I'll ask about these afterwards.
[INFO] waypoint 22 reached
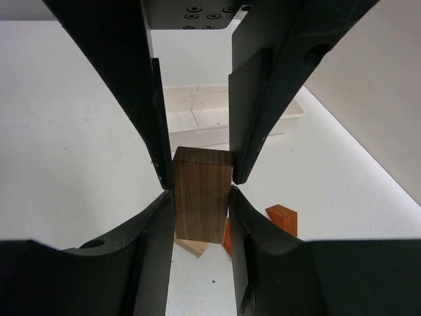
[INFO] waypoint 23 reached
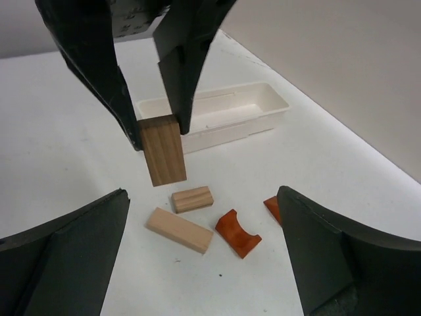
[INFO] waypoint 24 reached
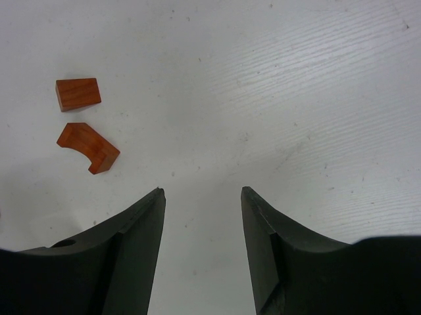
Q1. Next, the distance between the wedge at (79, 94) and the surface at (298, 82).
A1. 24.1 centimetres

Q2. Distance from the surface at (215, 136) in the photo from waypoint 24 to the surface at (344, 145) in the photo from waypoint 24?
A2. 13.2 centimetres

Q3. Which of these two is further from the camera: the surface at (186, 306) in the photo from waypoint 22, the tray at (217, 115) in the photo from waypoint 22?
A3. the tray at (217, 115) in the photo from waypoint 22

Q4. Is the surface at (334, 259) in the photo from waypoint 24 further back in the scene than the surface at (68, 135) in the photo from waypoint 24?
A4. nope

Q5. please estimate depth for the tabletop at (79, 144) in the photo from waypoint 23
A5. 43.1 centimetres

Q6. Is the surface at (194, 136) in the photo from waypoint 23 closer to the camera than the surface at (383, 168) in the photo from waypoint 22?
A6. yep

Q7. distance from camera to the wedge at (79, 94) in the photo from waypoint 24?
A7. 29.5 centimetres

